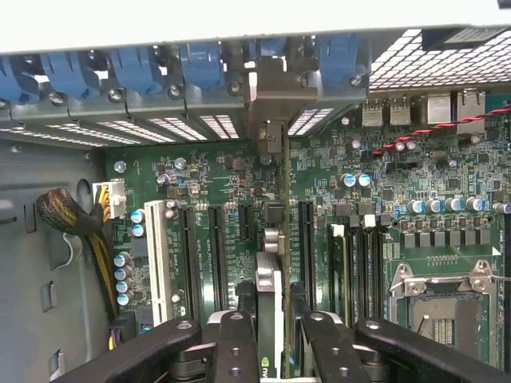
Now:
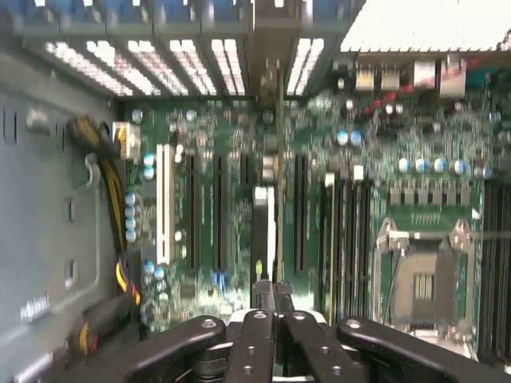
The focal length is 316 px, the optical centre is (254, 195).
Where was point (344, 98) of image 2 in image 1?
[349, 134]
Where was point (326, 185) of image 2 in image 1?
[335, 235]
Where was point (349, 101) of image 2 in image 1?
[355, 141]
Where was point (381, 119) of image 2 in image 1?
[390, 155]
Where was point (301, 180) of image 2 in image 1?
[307, 229]
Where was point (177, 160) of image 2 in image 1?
[168, 215]
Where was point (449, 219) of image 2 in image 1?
[469, 259]
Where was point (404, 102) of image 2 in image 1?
[415, 137]
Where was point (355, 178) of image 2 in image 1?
[366, 225]
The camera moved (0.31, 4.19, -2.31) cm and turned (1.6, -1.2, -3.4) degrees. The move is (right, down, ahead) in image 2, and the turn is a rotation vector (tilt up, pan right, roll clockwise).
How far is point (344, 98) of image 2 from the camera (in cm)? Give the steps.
Match in image 1: (349, 134)
Lens distortion: small
Corrected for the turn = (349, 134) rotated by (-1.6, 1.2, 3.4) degrees = (359, 149)
Parallax in y = 149 - 98 = 51 px
Pixels from centre = 149 - 195 = -46 px
Depth = (focal length * move down - pixels from centre * move ahead) / parallax = (316 * 4.19 - (-46) * (-2.31)) / 51 = (1324.04 - 106.26) / 51 = 1217.78 / 51 = 23.9 cm
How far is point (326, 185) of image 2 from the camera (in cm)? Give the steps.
Match in image 1: (335, 235)
Lens distortion: small
Corrected for the turn = (335, 235) rotated by (-1.6, 1.2, 3.4) degrees = (340, 249)
Parallax in y = 249 - 185 = 64 px
Pixels from centre = 249 - 195 = 54 px
Depth = (focal length * move down - pixels from centre * move ahead) / parallax = (316 * 4.19 - 54 * (-2.31)) / 64 = (1324.04 - (-124.74)) / 64 = 1448.78 / 64 = 22.6 cm
